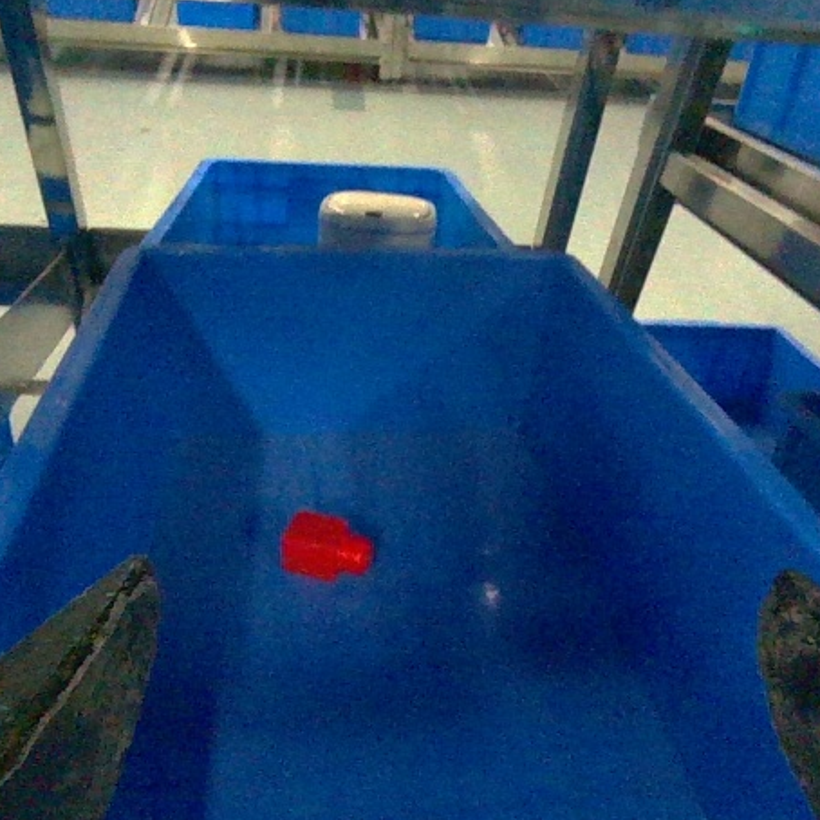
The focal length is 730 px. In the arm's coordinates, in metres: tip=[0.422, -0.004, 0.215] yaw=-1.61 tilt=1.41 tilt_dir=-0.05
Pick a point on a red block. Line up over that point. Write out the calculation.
Red block: pixel (324, 544)
Going straight down, the gripper lands: below the image
Gap right in the image: about -0.036 m
Gap up in the image: about 0.260 m
Image right, in the arm's axes = (cos(yaw), sin(yaw)) = (cos(-1.61), sin(-1.61)) = (-0.039, -0.999)
Image up, in the arm's axes = (-sin(yaw), cos(yaw)) = (0.999, -0.039)
Move = gap right * image right + gap up * image up = -0.036 * (-0.039, -0.999) + 0.260 * (0.999, -0.039) = (0.261, 0.026) m
Target = tip + move = (0.422, -0.004) + (0.261, 0.026) = (0.683, 0.022) m
Distance to move = sqrt(0.261^2 + 0.026^2) = 0.262 m
Lined up before the move (within 0.02 m)? 0.262 >= 0.02, so no
